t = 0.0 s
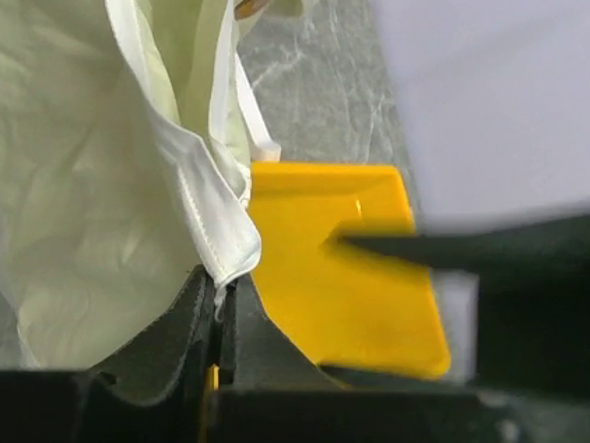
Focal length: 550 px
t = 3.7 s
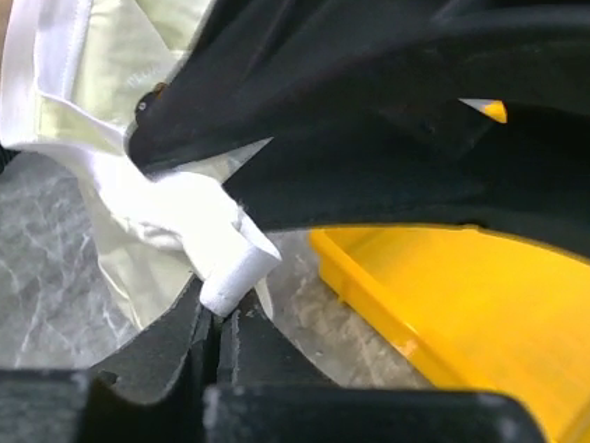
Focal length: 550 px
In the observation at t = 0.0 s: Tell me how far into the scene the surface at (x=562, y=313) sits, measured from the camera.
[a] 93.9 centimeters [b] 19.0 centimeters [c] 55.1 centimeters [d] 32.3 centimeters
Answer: b
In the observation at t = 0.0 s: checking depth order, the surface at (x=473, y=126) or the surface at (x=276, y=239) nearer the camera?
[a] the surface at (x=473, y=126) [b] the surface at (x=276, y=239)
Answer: b
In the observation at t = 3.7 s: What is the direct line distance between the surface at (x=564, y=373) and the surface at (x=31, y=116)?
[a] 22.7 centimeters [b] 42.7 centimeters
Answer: b
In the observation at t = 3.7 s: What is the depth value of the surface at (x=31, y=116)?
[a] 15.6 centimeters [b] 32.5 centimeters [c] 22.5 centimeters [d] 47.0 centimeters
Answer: a
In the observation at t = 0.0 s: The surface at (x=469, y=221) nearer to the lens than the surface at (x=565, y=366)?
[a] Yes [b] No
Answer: b
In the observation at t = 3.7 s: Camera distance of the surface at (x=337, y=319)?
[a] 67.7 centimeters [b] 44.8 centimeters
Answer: b
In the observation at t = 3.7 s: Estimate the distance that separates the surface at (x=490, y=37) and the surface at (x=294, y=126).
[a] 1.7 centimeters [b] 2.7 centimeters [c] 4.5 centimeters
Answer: c
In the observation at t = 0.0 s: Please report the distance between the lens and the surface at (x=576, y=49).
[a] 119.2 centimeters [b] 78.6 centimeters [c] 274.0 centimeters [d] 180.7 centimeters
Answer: b
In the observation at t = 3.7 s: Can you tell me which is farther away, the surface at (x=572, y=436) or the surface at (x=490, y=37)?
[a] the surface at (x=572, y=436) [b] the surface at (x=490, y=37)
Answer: a
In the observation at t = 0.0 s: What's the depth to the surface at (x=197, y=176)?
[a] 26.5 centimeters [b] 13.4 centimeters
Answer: b
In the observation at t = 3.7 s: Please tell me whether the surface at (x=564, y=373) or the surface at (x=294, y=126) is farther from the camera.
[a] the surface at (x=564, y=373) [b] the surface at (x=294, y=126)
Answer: a
